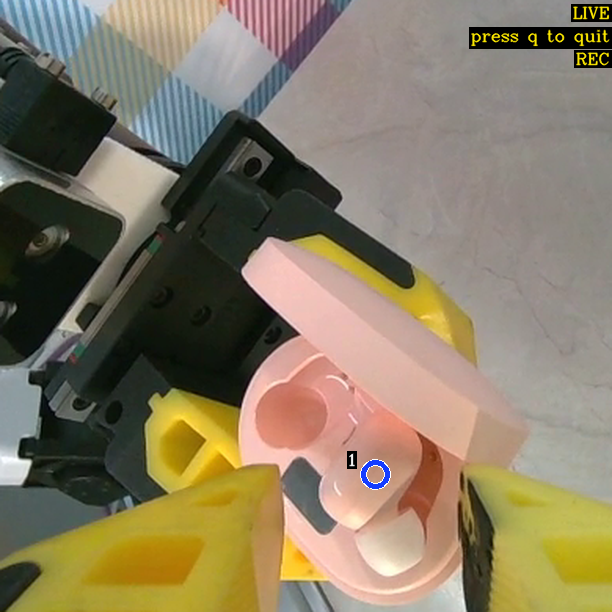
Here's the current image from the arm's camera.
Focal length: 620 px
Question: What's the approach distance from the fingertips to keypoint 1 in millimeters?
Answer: 16 mm.

